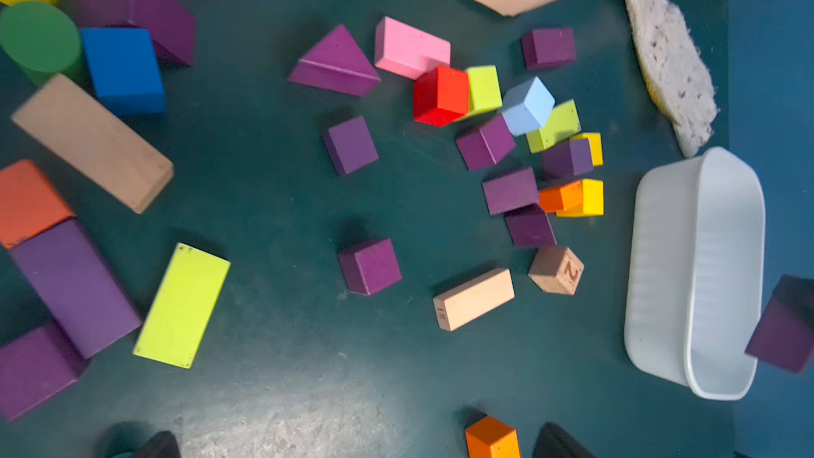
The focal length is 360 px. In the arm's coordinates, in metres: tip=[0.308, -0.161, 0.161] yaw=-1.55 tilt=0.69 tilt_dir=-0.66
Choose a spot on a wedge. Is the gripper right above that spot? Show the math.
Wedge: at (333, 64)
Where the gripper would land: (247, 330)
Gap right in the picture: about 0.045 m
Gap up in the picture: about 0.155 m
Picture right, in the arm's axes = (cos(yaw), sin(yaw)) = (cos(-1.55), sin(-1.55)) = (0.021, -1.000)
Picture up, in the arm's axes = (-sin(yaw), cos(yaw)) = (1.000, 0.021)
Move = gap right * picture right + gap up * picture up = 0.045 * (0.021, -1.000) + 0.155 * (1.000, 0.021) = (0.156, -0.042) m
Goal = tip + move = (0.308, -0.161) + (0.156, -0.042) = (0.464, -0.203) m
Length of the move = sqrt(0.156^2 + (-0.042)^2) = 0.162 m
Lined up (within 0.02 m)? 0.162 >= 0.02, so no
